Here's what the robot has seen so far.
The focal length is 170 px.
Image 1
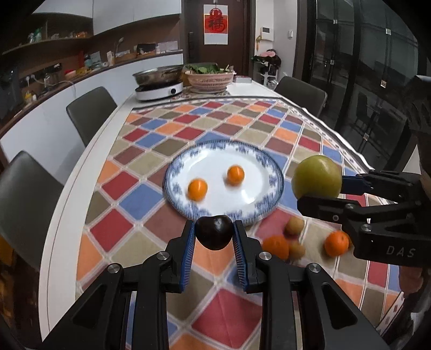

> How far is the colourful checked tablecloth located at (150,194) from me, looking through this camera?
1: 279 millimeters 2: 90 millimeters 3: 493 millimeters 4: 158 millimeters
1
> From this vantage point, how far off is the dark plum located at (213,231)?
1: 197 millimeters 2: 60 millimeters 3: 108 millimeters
3
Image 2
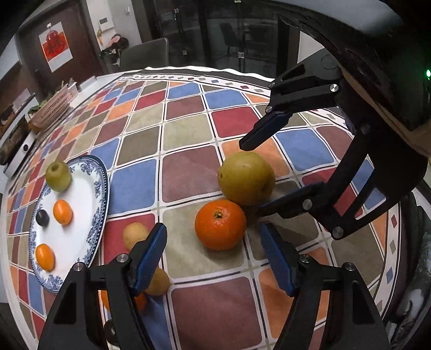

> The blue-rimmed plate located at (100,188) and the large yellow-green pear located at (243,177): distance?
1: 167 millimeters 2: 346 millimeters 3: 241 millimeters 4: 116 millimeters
1
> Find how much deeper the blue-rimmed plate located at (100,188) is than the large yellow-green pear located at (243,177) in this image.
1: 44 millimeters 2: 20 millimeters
1
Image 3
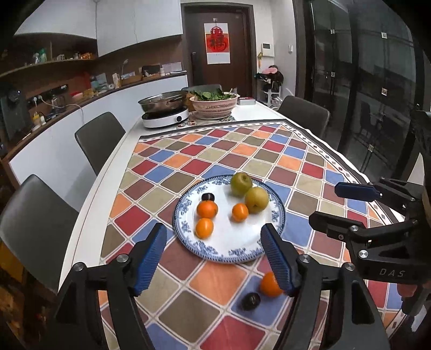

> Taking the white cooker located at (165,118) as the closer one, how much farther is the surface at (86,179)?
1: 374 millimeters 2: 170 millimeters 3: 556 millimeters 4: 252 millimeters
4
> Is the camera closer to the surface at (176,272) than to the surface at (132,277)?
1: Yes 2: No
2
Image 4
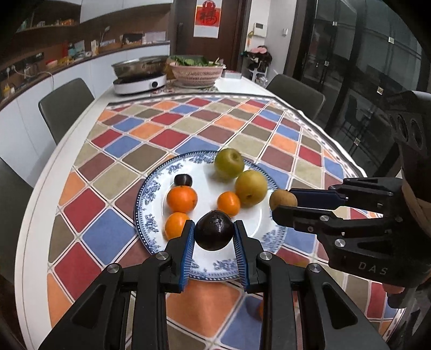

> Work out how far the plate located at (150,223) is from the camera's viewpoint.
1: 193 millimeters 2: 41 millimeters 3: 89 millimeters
1
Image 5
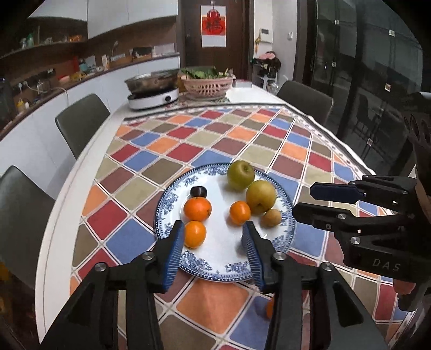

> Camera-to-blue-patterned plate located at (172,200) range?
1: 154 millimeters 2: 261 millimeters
2
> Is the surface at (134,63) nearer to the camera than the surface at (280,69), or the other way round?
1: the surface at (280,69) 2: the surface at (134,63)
2
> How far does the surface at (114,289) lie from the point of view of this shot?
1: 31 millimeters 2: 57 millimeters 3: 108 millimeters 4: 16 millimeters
2
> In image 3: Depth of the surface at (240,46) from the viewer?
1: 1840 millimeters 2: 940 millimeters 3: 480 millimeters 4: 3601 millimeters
1
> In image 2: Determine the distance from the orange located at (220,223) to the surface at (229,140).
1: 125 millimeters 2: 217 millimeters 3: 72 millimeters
1
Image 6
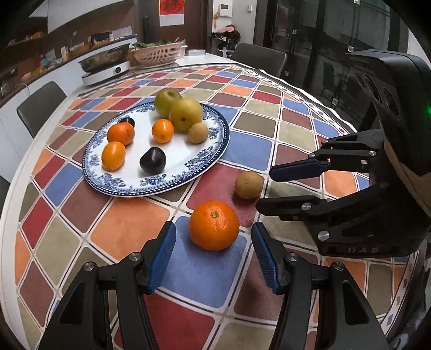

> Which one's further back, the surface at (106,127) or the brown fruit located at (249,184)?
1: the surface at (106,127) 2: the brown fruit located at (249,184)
1
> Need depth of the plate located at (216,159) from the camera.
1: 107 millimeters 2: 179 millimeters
2
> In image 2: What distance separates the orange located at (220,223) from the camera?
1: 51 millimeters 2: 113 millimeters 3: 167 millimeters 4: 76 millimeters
2
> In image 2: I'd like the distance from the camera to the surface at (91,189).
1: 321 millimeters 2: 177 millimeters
2
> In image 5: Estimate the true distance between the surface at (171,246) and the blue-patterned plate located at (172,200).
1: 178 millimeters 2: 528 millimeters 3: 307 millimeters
1
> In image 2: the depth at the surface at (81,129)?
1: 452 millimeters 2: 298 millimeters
2
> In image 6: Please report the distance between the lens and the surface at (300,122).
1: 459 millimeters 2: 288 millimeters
2
